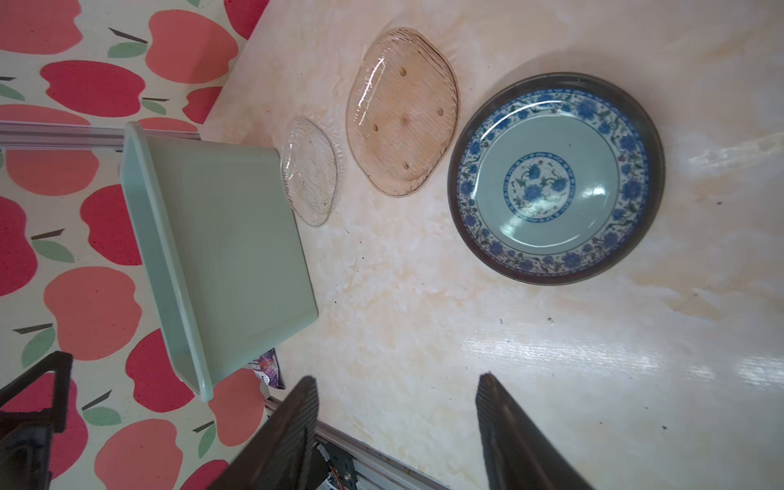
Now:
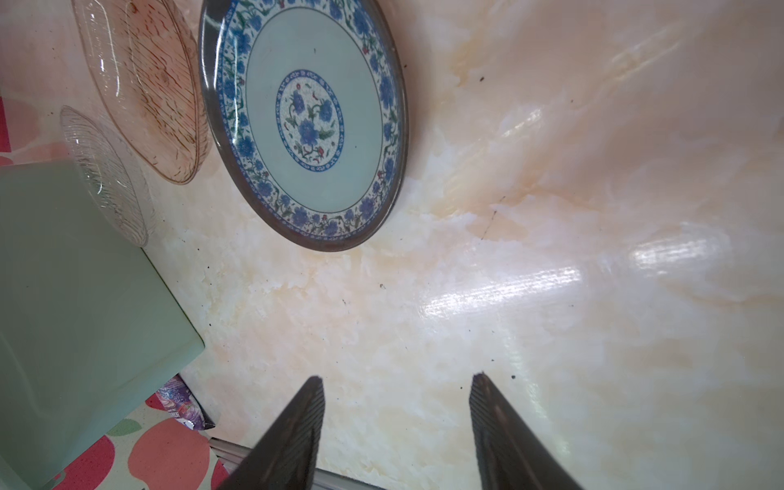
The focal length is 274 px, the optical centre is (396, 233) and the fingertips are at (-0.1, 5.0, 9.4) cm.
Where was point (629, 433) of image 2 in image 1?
out of view
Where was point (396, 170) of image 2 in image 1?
[622, 243]
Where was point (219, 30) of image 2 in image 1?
[494, 111]
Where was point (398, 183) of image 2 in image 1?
[624, 253]
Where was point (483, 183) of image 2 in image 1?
[692, 271]
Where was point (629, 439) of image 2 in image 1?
out of view
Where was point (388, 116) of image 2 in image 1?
[625, 205]
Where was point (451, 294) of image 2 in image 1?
[622, 344]
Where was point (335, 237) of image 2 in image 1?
[530, 272]
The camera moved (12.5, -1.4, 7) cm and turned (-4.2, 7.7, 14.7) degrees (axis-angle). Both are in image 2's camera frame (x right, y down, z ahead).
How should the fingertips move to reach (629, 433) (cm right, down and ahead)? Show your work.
Same point in image 1: out of view, so can't triangulate
Depth ≈ 14.7 cm
Right of the camera ≈ 12.5 cm
Down from the camera ≈ 10.1 cm
Offset = (right, down, depth) − fingertips = (12.5, 10.1, 14.7) − (-0.1, 5.0, 9.4) = (12.6, 5.1, 5.3) cm
Is that point where the fingertips would close? no
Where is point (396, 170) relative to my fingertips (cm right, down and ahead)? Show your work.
Same point in image 1: (622, 243)
Lens distortion: small
With the camera's turn undone = (622, 243) rotated by (4.2, -7.7, -14.7) degrees = (561, 175)
Parallax in x = 561 − 396 = 165 px
Pixels from centre = 561 − 396 = 165 px
Depth = (focal length × move right − pixels from centre × move ahead) / parallax = (274 × 12.5 − 165 × 7) / 165 = (3425 − 1155) / 165 = 2270 / 165 = 13.8 cm
Right of the camera ≈ 0.0 cm
Down from the camera ≈ -3.0 cm
Offset = (right, down, depth) − fingertips = (0.0, -3.0, 13.8) − (-0.1, 5.0, 9.4) = (0.1, -8.0, 4.4) cm
Is that point where the fingertips would close? no
